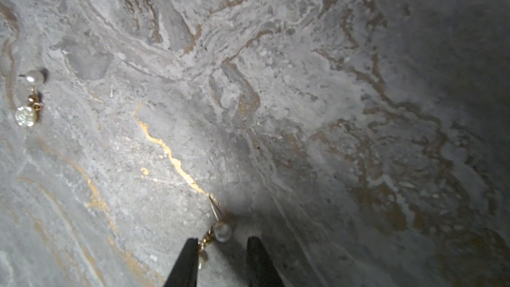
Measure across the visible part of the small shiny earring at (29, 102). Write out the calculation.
Actual size ~ 2.9 cm
Edge pixels: (27, 126), (32, 70)
Size in the image = sqrt((32 - 27)**2 + (126 - 70)**2) = 56 px
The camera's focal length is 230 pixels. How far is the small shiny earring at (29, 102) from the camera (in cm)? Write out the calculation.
Distance = focal length * actual size / size in the image = 230 * 2.9 / 56 = 11.9 cm
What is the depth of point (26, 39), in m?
0.126
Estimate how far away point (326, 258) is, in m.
0.100
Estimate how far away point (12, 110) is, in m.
0.130
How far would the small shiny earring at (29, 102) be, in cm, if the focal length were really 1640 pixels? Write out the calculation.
Distance = focal length * actual size / size in the image = 1640 * 2.9 / 56 = 84.9 cm
